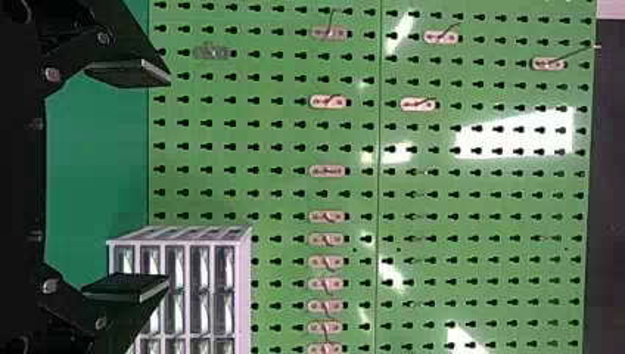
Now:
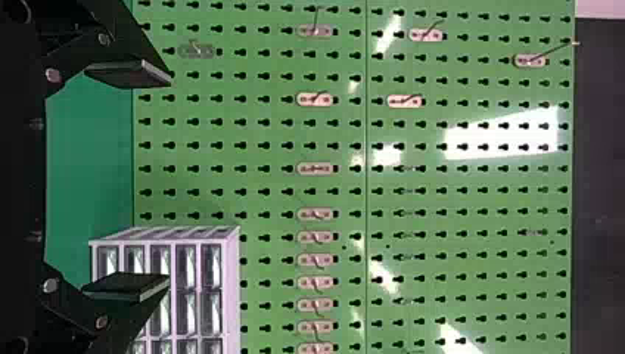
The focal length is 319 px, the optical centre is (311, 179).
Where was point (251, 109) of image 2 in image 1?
[264, 111]
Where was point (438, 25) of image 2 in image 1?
[454, 27]
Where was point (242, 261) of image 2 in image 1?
[254, 261]
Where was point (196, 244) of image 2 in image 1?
[210, 245]
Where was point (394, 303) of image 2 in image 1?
[403, 306]
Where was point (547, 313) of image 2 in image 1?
[559, 320]
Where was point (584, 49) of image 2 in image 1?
[605, 51]
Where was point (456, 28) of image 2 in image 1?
[472, 30]
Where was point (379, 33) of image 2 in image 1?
[394, 35]
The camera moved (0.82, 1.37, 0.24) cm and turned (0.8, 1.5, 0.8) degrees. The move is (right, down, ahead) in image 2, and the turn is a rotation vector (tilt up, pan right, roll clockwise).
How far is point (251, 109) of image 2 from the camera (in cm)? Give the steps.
Match in image 1: (264, 111)
Lens distortion: small
Corrected for the turn = (264, 111) rotated by (-0.8, -1.5, -0.8) degrees = (255, 116)
Shift in y = 116 - 109 = 7 px, too small to triangulate
Estimated depth: about 66.9 cm
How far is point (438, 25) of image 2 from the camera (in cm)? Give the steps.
Match in image 1: (454, 27)
Lens distortion: small
Corrected for the turn = (454, 27) rotated by (-0.8, -1.5, -0.8) degrees = (441, 32)
Shift in y = 32 - 25 = 7 px, too small to triangulate
Estimated depth: about 69.9 cm
